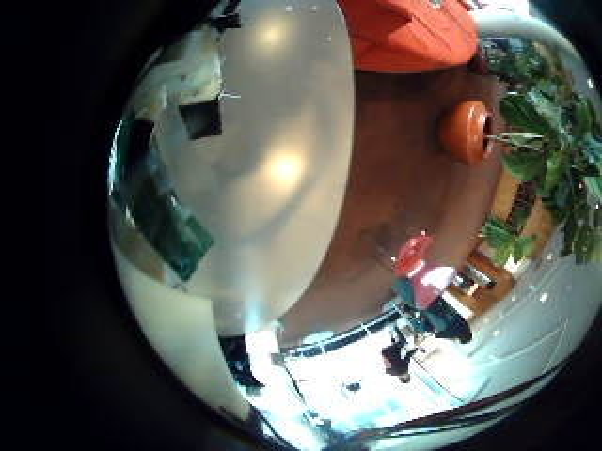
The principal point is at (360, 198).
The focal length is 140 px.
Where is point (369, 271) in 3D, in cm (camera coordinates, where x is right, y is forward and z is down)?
(10.2, 166.6, 92.3)

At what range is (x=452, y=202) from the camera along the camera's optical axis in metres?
2.119

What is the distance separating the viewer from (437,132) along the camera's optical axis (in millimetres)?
1317

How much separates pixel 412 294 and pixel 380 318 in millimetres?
1619

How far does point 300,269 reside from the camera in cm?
20.8

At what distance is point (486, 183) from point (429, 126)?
10.122 feet

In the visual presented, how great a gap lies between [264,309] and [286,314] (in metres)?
1.766

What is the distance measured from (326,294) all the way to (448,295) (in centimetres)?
649.2

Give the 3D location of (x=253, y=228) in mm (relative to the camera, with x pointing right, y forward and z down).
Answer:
(-138, 150, 38)

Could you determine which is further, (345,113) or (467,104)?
(467,104)

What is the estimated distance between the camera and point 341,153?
0.573 ft

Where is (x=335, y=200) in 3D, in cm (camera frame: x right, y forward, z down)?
(-3.6, 19.6, 0.2)

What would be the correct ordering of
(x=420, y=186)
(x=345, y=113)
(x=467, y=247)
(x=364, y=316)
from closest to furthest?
(x=345, y=113) < (x=420, y=186) < (x=364, y=316) < (x=467, y=247)

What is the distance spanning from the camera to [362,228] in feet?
4.281

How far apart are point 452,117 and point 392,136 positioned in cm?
61.8

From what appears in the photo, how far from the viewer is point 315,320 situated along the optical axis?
158.4 cm

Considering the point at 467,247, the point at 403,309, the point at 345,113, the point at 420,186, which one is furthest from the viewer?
the point at 467,247

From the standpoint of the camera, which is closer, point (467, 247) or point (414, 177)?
point (414, 177)

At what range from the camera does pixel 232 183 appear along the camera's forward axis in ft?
0.398

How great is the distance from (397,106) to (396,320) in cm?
399.1

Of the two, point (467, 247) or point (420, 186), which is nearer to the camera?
point (420, 186)

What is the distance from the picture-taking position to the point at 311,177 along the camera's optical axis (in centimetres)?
16.8

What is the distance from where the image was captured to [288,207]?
6.54 inches
